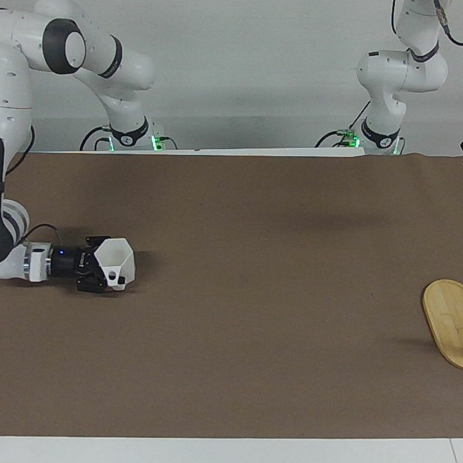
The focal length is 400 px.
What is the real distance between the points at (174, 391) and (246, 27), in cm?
134.2
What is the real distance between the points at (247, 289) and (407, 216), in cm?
50.1
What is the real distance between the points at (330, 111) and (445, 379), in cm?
135.6
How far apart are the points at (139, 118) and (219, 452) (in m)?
0.970
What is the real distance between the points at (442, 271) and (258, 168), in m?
0.589
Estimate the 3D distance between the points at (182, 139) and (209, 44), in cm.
52.4
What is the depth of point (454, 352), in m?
0.874
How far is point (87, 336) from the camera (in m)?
0.896
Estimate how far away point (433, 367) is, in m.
0.864
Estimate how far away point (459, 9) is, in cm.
150.6
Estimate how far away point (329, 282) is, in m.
0.988
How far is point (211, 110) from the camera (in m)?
1.852
